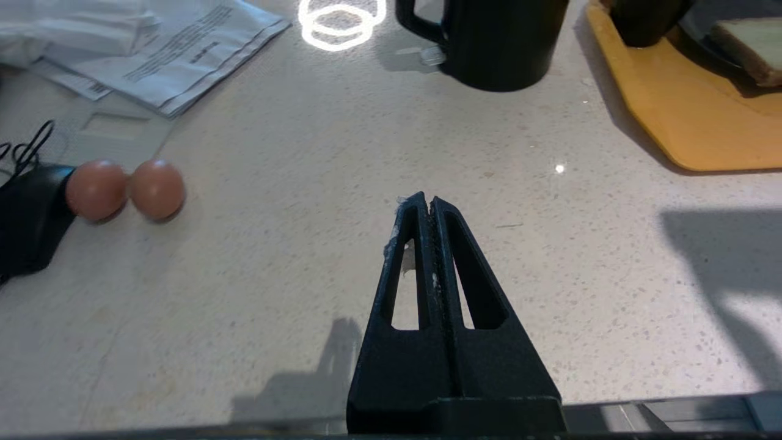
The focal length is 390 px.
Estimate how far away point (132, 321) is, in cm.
32.9
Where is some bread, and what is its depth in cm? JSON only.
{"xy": [748, 37], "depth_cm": 44.5}
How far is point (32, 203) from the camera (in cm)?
36.2
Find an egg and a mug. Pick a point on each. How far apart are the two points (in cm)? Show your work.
Egg: pixel (156, 179), depth ~ 36.3 cm
Mug: pixel (495, 35), depth ~ 39.6 cm
Difference in the image plane ~ 35.8 cm
Depth difference = 39.6 - 36.3 = 3.3 cm
Total distance = sqrt(difference in the image plane**2 + depth difference**2) = sqrt(35.8**2 + 3.3**2) = 36.0 cm
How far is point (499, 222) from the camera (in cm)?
36.8
